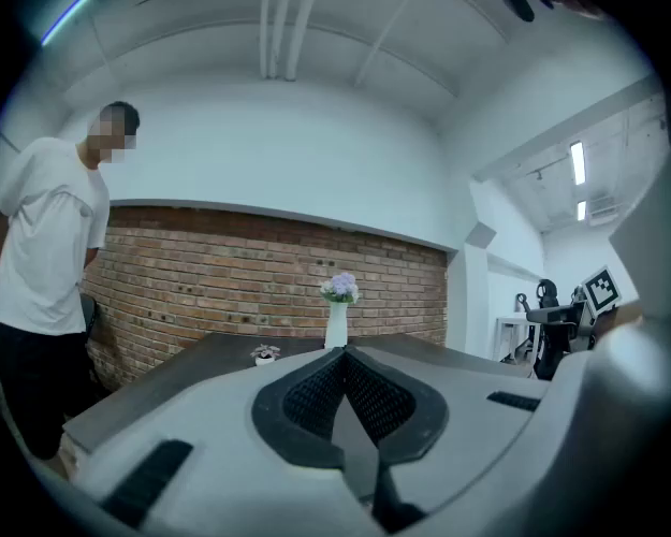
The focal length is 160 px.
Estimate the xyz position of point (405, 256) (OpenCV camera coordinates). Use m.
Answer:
(0.519, -0.092, 1.147)

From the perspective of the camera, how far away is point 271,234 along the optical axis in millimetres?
886

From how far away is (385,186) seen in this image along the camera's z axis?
100.9cm

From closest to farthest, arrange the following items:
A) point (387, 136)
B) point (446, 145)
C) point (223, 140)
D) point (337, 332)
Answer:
point (337, 332) < point (223, 140) < point (387, 136) < point (446, 145)

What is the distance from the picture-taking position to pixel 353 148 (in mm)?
977

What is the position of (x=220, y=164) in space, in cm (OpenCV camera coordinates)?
(-65.0, -58.3, 71.0)

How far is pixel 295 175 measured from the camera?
832 millimetres

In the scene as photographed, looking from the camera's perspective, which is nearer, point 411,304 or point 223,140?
point 223,140

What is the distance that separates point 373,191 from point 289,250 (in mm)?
643

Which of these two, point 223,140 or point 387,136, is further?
point 387,136

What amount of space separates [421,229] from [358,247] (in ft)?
1.590

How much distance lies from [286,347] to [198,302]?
1.798ft

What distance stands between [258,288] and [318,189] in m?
0.643

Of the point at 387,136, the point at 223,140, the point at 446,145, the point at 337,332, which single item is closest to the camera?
the point at 337,332

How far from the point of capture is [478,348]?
1.033 metres

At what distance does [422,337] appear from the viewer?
110.8 centimetres

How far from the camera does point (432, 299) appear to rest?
1182 millimetres

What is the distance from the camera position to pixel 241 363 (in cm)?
47.2

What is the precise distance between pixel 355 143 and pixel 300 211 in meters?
0.707

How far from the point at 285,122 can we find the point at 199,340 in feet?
4.496

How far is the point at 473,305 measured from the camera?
107.1 centimetres

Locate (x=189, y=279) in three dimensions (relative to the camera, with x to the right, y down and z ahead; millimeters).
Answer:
(-804, 64, 719)

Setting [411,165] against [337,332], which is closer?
[337,332]
